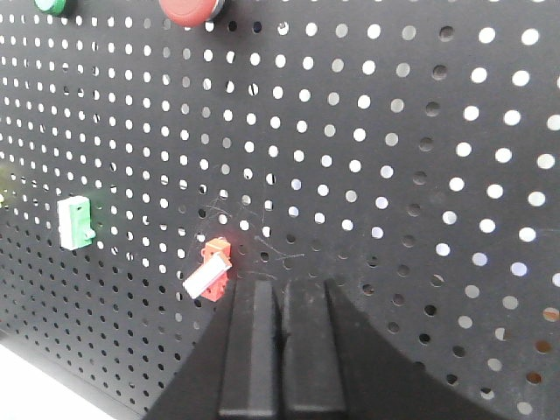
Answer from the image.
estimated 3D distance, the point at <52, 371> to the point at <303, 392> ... 42.6 centimetres
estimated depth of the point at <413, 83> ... 20.1 centimetres
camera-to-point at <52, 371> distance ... 41.5 centimetres
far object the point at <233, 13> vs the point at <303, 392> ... The point at <233, 13>
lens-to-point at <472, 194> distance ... 19.8 centimetres
